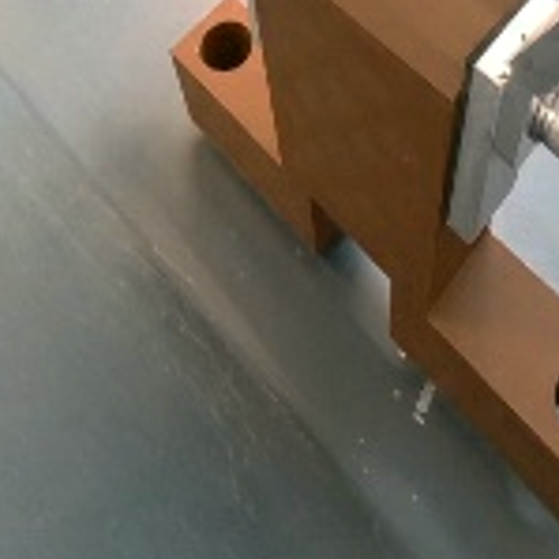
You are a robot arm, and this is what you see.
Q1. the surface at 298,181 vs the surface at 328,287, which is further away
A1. the surface at 328,287

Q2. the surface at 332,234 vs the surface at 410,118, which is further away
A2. the surface at 332,234

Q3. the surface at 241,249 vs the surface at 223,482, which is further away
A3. the surface at 241,249

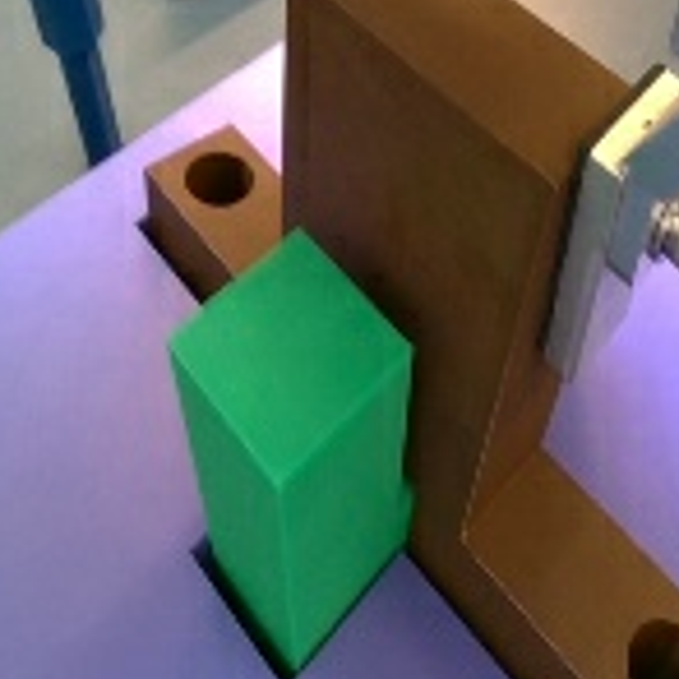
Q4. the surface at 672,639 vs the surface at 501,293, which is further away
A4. the surface at 672,639

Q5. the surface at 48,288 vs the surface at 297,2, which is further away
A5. the surface at 48,288

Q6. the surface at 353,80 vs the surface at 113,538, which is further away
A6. the surface at 113,538

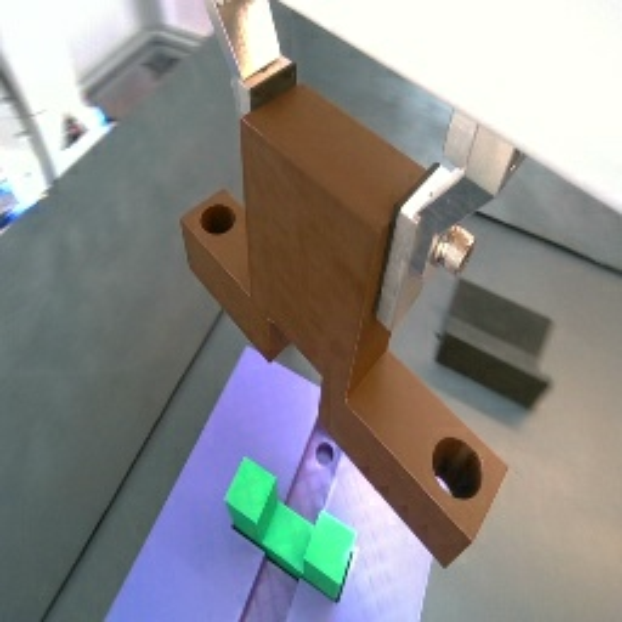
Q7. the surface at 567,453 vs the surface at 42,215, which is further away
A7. the surface at 567,453

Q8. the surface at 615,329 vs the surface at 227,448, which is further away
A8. the surface at 615,329

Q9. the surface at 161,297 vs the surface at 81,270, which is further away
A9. the surface at 161,297

